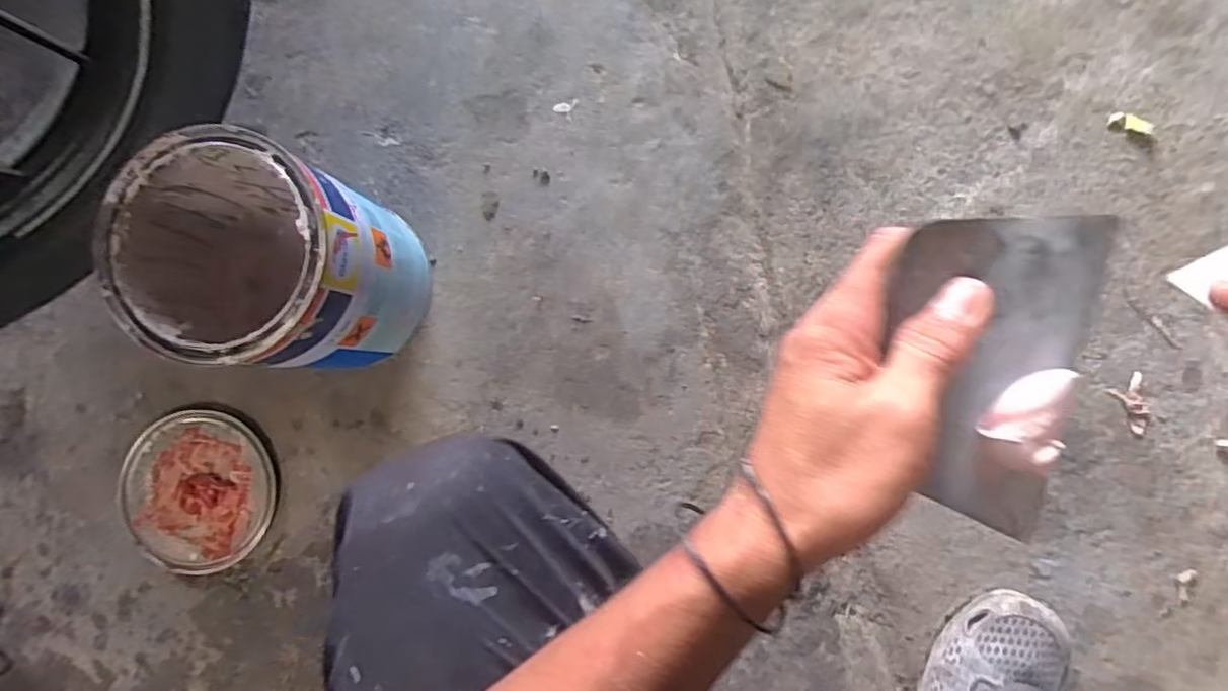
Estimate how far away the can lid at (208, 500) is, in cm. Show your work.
Endpoints: (199, 405), (199, 576)
Physical size ≈ 16.7 cm
Size in the image = 576 - 405 = 171 px
Focal length ≈ 650 px
Distance = focal length * physical size / size in the image = 650 * 16.7 / 171 = 63.5 cm
